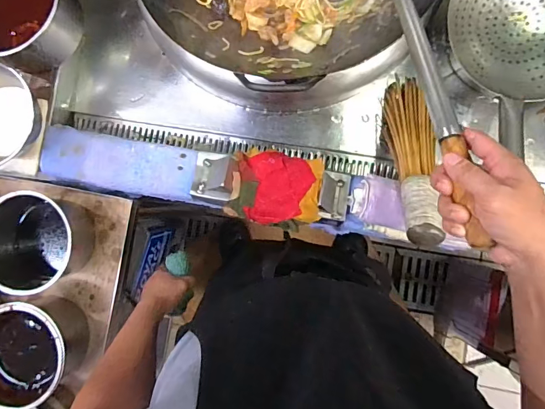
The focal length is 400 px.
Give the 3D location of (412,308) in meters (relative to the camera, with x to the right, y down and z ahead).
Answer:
(0.461, 0.341, 1.430)

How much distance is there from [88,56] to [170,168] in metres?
0.29

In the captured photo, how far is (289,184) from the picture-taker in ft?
2.14

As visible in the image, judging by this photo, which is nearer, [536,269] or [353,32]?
[536,269]

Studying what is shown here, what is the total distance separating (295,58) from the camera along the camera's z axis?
21.44 inches

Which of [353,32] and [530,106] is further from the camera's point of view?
[530,106]

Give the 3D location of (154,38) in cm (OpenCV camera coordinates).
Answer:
(-22.0, -30.9, 70.8)

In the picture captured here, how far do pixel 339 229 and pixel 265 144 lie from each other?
0.658ft

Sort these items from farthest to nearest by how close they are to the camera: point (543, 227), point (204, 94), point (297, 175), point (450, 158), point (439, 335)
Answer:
point (439, 335) > point (204, 94) > point (297, 175) > point (450, 158) > point (543, 227)

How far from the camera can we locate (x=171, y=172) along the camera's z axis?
2.202ft

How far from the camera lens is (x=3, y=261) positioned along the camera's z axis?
2.121ft

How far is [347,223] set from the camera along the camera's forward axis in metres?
0.67

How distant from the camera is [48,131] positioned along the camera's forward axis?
667mm

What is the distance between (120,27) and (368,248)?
1068mm

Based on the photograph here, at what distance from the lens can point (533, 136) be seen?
0.71m

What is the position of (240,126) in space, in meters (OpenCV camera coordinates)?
(-0.061, -0.146, 0.734)

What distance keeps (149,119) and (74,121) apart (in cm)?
15.1

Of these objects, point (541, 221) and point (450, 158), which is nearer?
point (541, 221)

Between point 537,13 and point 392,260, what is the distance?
3.040ft

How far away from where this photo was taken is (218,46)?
1.794 feet

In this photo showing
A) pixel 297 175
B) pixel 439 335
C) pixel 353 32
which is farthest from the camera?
pixel 439 335

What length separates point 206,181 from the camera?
0.66 meters

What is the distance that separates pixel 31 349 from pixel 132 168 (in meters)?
0.33
